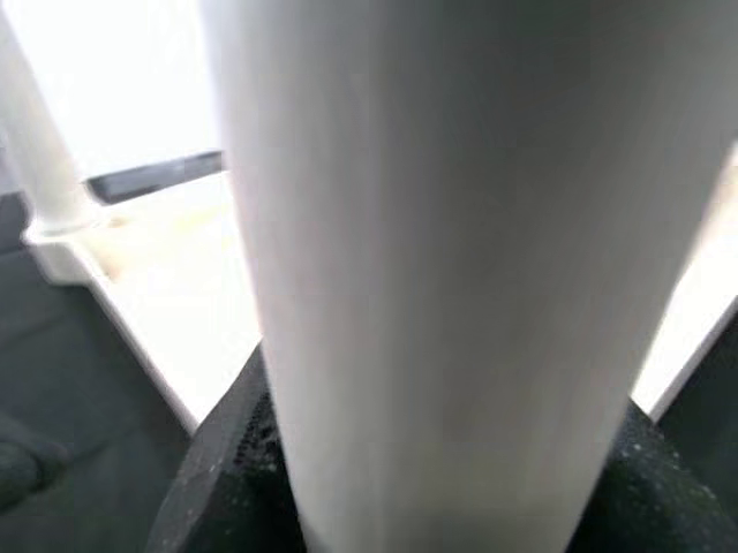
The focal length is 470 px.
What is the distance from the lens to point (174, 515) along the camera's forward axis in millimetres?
58

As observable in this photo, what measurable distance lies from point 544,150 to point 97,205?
0.331 metres

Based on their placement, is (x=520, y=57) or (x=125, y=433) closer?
(x=520, y=57)

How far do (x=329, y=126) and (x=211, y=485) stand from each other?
4.5 cm

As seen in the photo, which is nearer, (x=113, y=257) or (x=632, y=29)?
(x=632, y=29)

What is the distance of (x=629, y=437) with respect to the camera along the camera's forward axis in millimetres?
63

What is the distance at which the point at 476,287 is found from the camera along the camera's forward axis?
4.5cm

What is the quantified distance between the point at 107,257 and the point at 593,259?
11.66 inches

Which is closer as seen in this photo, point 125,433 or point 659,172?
point 659,172

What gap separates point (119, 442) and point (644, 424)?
204mm

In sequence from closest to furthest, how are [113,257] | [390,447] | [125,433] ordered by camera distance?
1. [390,447]
2. [125,433]
3. [113,257]

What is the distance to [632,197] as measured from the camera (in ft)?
0.137

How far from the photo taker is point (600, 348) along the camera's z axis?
0.050m

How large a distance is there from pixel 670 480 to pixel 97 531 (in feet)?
0.622

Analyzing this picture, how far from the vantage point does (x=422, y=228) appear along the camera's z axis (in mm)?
43

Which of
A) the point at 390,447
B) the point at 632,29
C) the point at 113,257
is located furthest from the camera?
the point at 113,257

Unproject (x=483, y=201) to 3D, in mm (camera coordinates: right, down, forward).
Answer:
(10, -6, 41)

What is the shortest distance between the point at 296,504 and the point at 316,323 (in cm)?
2.9

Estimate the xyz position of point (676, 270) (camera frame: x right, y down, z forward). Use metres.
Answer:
(0.033, 0.000, 0.049)

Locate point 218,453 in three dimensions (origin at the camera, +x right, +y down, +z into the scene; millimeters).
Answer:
(-19, 23, 60)

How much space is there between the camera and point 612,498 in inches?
2.44

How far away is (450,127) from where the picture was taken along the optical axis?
39 mm

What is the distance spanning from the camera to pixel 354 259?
4.6cm
